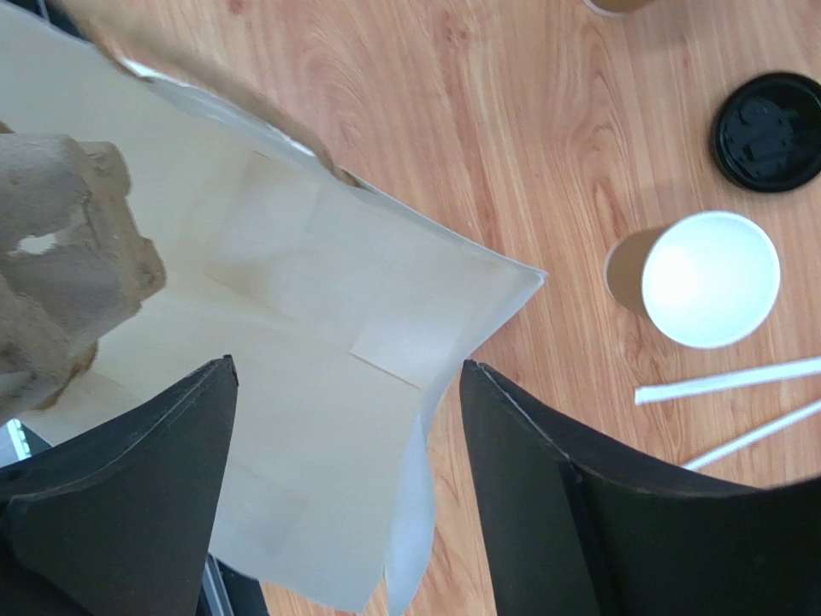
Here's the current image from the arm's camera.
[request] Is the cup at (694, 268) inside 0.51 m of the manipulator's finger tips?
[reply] Yep
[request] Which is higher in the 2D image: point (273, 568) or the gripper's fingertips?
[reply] The gripper's fingertips
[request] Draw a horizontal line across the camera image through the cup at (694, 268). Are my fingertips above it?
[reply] Nope
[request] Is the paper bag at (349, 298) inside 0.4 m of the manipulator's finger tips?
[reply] Yep
